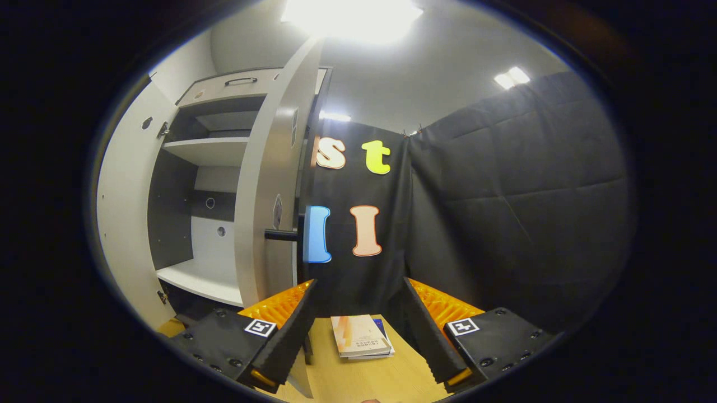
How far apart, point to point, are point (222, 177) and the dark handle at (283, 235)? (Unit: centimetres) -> Around 67.1 cm.
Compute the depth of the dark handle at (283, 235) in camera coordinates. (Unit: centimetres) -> Around 14.6 cm.
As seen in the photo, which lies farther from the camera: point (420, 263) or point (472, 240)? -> Point (420, 263).
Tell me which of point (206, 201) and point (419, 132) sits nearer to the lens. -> Point (206, 201).
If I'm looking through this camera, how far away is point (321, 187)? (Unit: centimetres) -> Around 92.2 cm.
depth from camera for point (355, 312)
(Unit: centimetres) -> Around 84.4 cm.
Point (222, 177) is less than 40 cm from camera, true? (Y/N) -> N.
